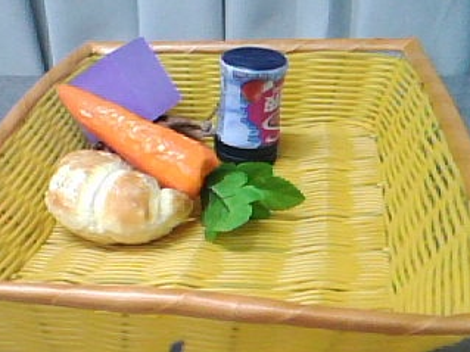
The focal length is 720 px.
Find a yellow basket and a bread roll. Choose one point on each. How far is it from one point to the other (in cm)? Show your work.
Yellow basket: at (391, 265), depth ≈ 41.4 cm
Bread roll: at (99, 196), depth ≈ 43.0 cm
Offset in the image plane ≈ 17.2 cm
Depth offset = 43.0 - 41.4 = 1.6 cm
Total distance = √(offset in the image plane² + depth offset²) = √(17.2² + 1.6²) = 17.3 cm
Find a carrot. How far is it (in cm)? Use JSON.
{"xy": [168, 155], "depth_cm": 47.0}
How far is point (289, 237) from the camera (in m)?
0.453
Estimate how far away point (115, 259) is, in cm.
44.2
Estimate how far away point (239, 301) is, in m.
0.282
